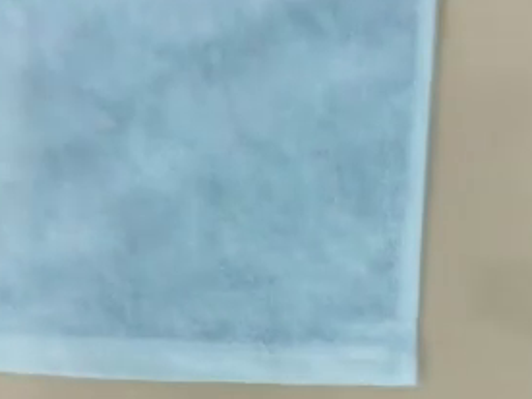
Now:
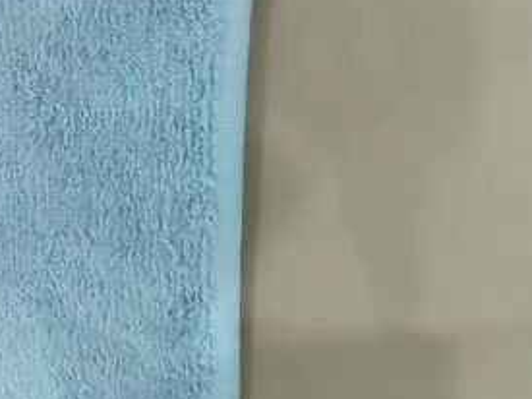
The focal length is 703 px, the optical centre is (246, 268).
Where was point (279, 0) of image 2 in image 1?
[441, 94]
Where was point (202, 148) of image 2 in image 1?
[403, 169]
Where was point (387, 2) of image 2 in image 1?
[493, 94]
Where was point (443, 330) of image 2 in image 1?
[531, 270]
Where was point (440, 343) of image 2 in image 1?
[529, 278]
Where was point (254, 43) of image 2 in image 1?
[429, 115]
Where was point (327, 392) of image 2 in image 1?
[469, 310]
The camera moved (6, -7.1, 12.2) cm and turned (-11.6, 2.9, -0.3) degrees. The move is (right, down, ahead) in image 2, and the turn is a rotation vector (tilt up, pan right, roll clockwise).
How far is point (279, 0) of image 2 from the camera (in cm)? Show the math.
Same point in image 1: (441, 94)
Lens distortion: too large to triangulate
Depth: about 13.9 cm
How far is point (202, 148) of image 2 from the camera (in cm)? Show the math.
Same point in image 1: (403, 169)
Lens distortion: small
Corrected for the turn = (403, 169) rotated by (11.6, -2.9, 0.3) degrees = (374, 20)
Shift in x = 374 - 202 = 172 px
Pixels from centre = 374 - 246 = 128 px
Depth = (focal length * move right - pixels from centre * move ahead) / shift = (703 * 6 - 128 * 12.2) / 172 = (4218 - 1561.6) / 172 = 2656.4 / 172 = 15.4 cm
